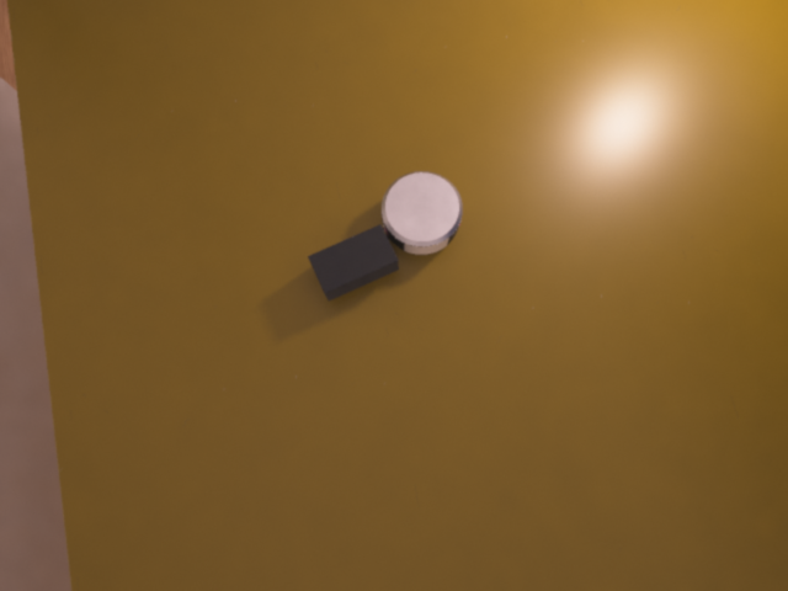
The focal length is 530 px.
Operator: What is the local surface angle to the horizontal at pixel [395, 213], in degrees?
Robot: 0 deg.
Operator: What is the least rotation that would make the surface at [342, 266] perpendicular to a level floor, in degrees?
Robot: 90 deg.
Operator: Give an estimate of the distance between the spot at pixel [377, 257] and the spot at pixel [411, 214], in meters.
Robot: 0.058 m.
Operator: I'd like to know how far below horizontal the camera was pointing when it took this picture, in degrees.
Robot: 76 deg.
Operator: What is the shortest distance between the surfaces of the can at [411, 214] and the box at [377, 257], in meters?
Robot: 0.005 m.
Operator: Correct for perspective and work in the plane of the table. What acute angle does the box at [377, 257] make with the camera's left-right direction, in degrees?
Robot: 25 deg.
